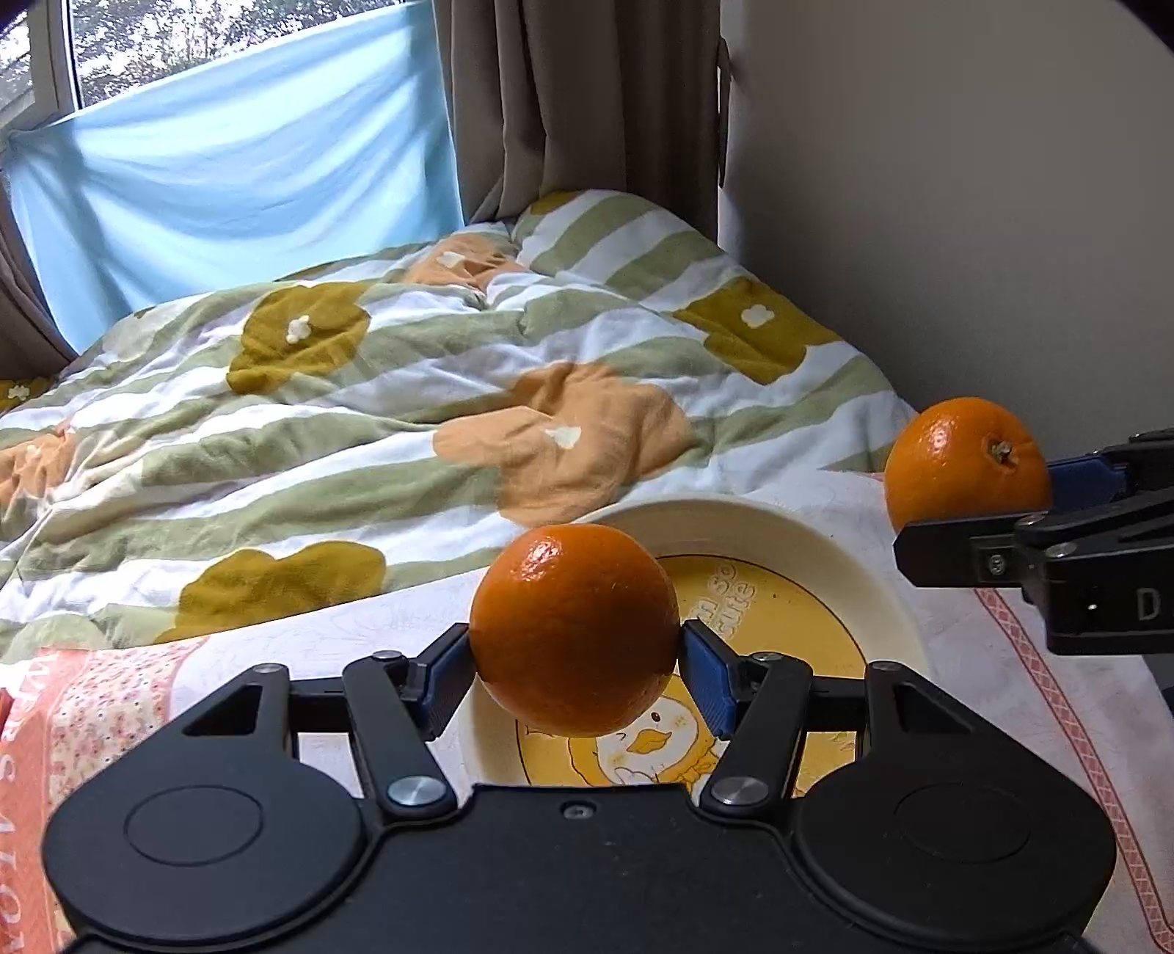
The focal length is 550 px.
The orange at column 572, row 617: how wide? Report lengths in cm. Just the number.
5.2
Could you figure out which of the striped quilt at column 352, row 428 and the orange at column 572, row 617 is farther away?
striped quilt
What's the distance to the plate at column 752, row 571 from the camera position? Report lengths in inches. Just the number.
10.5
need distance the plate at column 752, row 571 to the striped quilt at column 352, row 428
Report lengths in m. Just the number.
0.535
